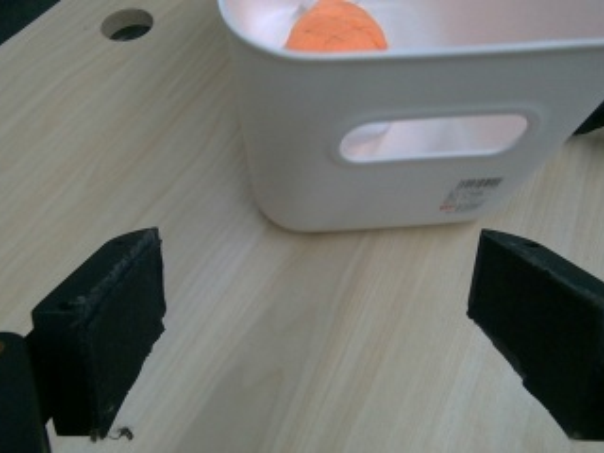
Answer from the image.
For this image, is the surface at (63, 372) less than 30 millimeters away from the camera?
no
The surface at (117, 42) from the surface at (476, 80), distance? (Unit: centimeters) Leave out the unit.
33.0
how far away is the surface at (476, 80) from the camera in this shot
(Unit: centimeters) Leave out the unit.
16.1
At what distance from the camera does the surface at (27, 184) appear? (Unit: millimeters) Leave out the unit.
289
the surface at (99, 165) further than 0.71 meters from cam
no
